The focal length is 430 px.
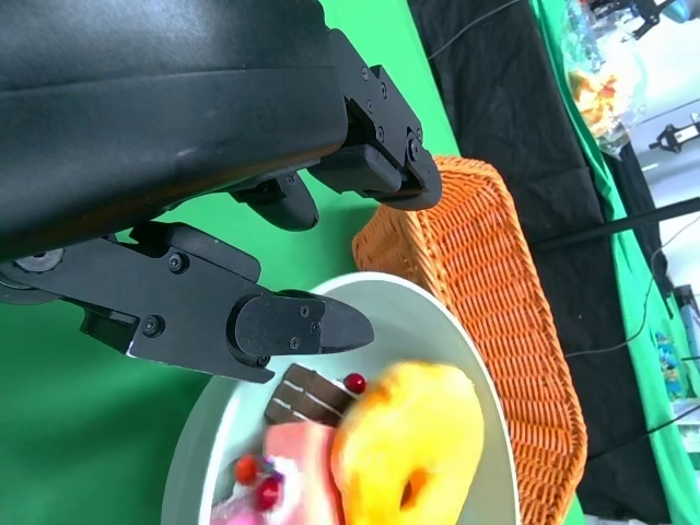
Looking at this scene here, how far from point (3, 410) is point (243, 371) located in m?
0.130

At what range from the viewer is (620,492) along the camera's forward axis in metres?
0.893

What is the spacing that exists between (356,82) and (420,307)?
6.87 inches

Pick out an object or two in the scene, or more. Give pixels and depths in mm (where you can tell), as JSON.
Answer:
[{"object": "bread", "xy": [410, 443]}, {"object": "cake", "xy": [295, 439]}, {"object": "basket", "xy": [493, 295], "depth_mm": 432}]

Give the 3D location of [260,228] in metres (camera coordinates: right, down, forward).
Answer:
(-0.067, -0.024, 0.297)

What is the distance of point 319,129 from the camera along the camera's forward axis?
0.098 meters

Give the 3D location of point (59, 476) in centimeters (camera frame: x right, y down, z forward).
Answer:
(-12.6, 9.0, 17.9)

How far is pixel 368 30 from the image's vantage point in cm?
48.8

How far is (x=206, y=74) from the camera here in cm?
7.4

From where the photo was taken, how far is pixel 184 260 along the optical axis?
0.331ft

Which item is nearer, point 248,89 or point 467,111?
point 248,89

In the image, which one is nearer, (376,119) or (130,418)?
(376,119)

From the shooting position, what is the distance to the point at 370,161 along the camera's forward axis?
5.66 inches

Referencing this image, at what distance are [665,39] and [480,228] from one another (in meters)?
1.392

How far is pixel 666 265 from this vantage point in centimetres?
112.2

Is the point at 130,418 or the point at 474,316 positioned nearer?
the point at 130,418

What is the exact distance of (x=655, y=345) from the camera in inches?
34.69
